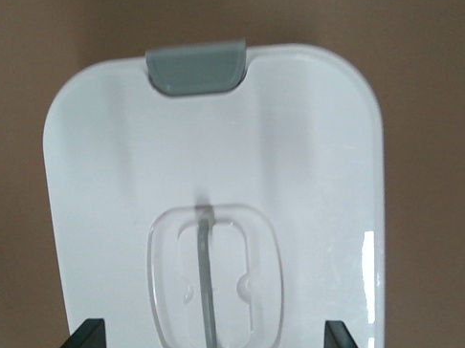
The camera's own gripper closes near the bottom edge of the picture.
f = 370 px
[request] Give the fingertip-relative position of the grey clip @ (198, 69), gripper frame. Use a full sentence.
[reply] Relative to the gripper's fingertips, the grey clip @ (198, 69) is positioned 1.4 cm left, 13.7 cm up and 7.7 cm forward.
[request] Does the lid @ (217, 195) lie closer than 20 cm to the tips of the claw? Return a boolean.
[reply] True
